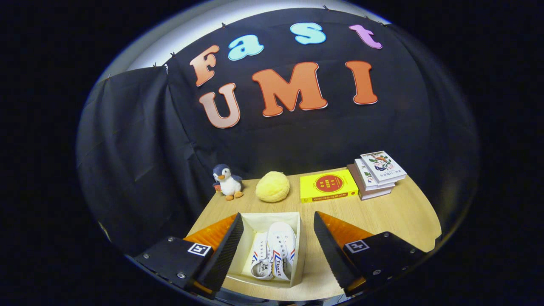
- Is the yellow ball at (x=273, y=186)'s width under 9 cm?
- no
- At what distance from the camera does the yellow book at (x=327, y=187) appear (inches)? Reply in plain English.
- The estimated depth of the yellow book at (x=327, y=187) from the camera is 22.7 in.
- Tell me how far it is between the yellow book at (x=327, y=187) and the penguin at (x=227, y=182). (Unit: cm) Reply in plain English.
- Measured in 3D, the distance from the yellow book at (x=327, y=187) to the penguin at (x=227, y=182) is 50.1 cm.
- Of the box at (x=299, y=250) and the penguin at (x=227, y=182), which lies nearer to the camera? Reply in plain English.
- Between the box at (x=299, y=250) and the penguin at (x=227, y=182), the one closer to the camera is the box.
